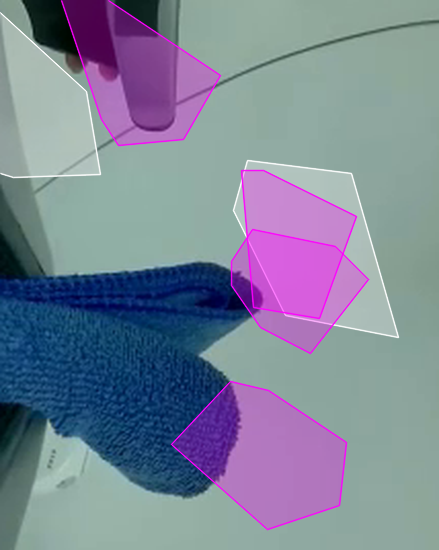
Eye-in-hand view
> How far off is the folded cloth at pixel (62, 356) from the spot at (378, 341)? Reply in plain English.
The distance separating the spot at (378, 341) and the folded cloth at pixel (62, 356) is roughly 102.1 centimeters.
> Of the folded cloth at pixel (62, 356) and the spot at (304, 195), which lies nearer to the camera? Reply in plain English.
Between the folded cloth at pixel (62, 356) and the spot at (304, 195), the one closer to the camera is the folded cloth at pixel (62, 356).
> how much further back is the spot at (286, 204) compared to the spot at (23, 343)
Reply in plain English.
The spot at (286, 204) sits deeper in the scene than the spot at (23, 343), by 88.7 centimeters.
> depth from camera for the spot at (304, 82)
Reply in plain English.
The camera depth at the spot at (304, 82) is 70.3 centimeters.
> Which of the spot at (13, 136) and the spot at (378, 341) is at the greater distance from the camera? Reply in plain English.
Of the spot at (13, 136) and the spot at (378, 341), the one farther from the camera is the spot at (378, 341).
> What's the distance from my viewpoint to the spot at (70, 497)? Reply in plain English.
In this image, the depth of the spot at (70, 497) is roughly 74.9 centimeters.
